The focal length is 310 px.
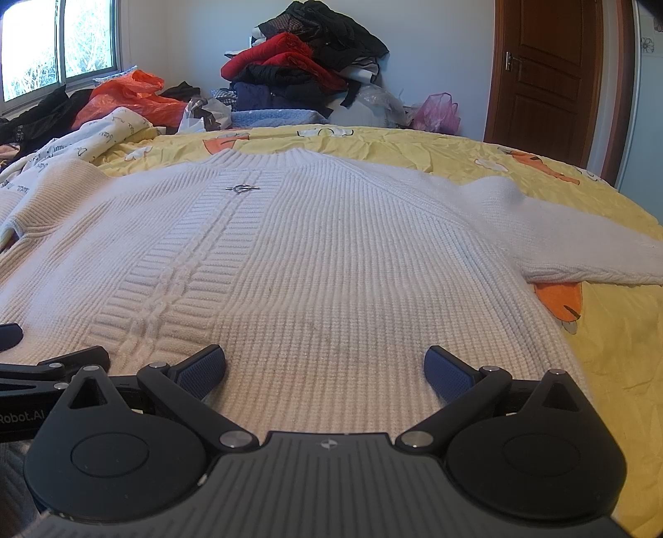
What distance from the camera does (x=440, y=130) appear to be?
5.350 feet

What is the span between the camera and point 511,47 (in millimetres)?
1345

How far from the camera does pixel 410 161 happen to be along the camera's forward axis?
372mm

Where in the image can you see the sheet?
(621, 331)

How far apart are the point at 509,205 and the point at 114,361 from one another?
0.305m

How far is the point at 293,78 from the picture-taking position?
4.250 feet

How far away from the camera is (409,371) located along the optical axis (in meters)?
0.125

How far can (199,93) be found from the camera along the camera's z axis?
212.2cm

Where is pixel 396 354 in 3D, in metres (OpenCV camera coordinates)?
(0.031, 0.035, 0.132)

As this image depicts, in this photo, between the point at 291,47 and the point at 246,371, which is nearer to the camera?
the point at 246,371

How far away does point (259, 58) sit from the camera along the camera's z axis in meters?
1.289

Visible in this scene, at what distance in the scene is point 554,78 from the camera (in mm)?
1356

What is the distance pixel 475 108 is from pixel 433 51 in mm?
496

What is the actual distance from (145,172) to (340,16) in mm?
1869

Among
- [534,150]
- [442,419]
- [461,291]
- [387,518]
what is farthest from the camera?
[534,150]

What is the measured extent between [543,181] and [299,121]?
542 mm

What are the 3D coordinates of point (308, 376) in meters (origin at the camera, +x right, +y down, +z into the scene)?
(-0.007, 0.041, 0.123)

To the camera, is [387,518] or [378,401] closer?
[387,518]
